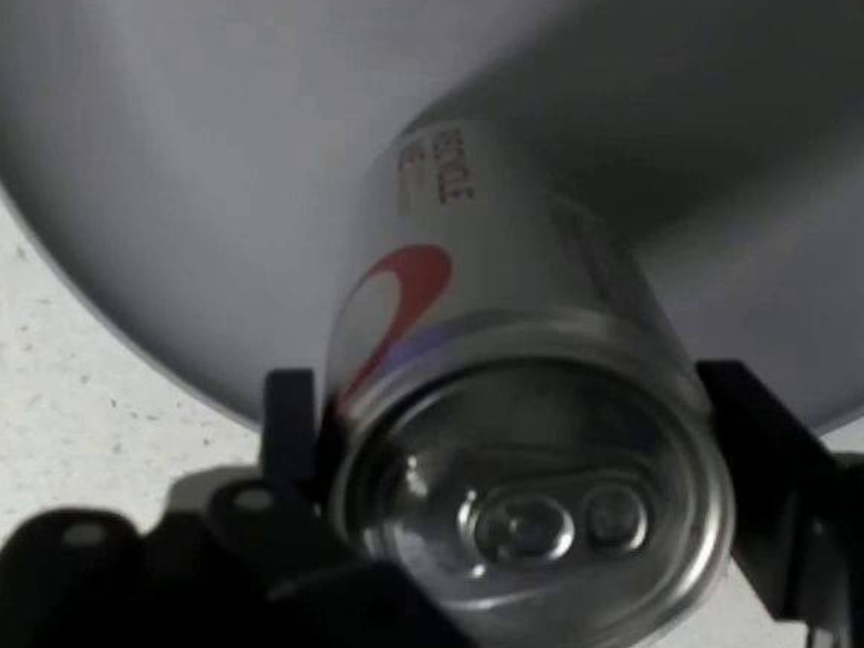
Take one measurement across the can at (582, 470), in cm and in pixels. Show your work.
Real size ≈ 7.3 cm
Opposite edges: (349, 275), (716, 582)
Size in pixels = √((716 − 349)² + (582 − 275)²) = 478 px
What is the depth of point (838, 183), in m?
0.24
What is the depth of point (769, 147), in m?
0.24
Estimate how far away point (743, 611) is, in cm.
31.2
